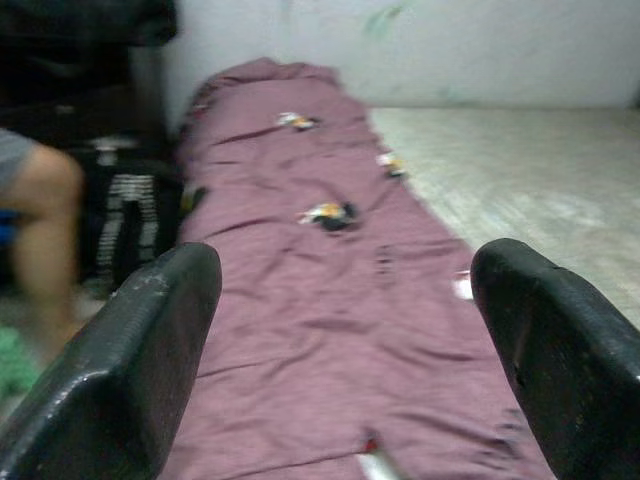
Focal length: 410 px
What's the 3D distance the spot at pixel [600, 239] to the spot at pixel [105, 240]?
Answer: 112.7 cm.
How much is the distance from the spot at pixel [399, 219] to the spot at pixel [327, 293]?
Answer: 25.2 cm.
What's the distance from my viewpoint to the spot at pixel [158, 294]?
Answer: 7.0 cm.
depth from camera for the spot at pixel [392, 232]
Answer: 74.0 cm.
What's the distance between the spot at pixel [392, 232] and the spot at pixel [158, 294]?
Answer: 68.8 cm.
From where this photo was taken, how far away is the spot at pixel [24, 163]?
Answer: 75.4 cm.
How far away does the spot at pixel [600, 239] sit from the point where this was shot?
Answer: 82.4 cm.
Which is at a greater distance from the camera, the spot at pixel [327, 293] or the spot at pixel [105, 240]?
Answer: The spot at pixel [105, 240].
